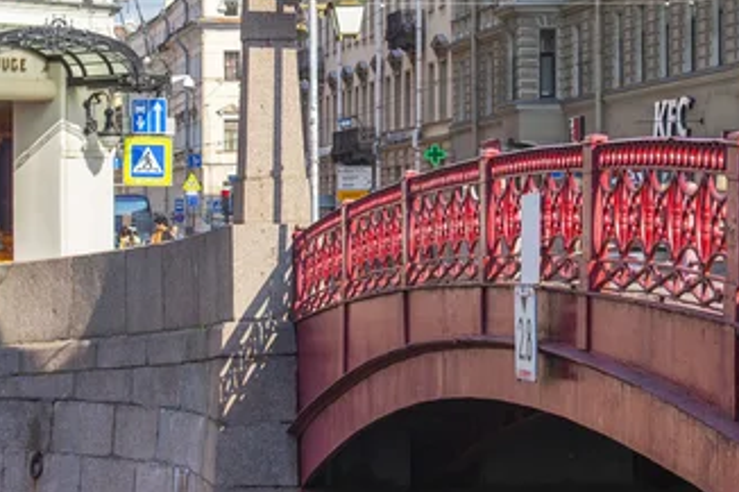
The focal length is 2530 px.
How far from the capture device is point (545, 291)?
512 inches

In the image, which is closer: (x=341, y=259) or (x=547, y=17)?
(x=341, y=259)

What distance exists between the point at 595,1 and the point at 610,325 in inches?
1551

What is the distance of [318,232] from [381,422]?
1.55 m

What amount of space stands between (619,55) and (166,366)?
3039 centimetres

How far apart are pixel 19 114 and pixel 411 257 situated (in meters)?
17.2

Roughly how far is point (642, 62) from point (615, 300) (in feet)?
120

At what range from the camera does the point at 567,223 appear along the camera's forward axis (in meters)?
12.9

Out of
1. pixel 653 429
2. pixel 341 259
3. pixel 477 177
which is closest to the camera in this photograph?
pixel 653 429

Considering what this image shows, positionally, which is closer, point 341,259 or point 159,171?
point 341,259

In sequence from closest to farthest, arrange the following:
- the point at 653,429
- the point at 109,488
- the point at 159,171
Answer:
the point at 653,429 < the point at 109,488 < the point at 159,171

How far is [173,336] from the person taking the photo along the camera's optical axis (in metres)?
20.5

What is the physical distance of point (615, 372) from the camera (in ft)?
38.6

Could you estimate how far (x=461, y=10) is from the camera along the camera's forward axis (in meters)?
63.7

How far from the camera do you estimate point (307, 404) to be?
18236 millimetres

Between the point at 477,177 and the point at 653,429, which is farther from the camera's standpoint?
the point at 477,177

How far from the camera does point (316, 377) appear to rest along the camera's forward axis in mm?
18015

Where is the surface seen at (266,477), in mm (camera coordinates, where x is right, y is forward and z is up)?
(-755, 18588, -1693)

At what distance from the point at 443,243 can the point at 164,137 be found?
1480 cm

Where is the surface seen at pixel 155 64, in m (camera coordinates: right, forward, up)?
(-2.74, 32.42, 2.32)

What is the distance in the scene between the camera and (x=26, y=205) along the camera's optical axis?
106 ft

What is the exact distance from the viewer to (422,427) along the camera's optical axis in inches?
706

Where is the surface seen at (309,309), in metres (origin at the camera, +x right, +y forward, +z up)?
(-0.43, 18.23, -0.46)
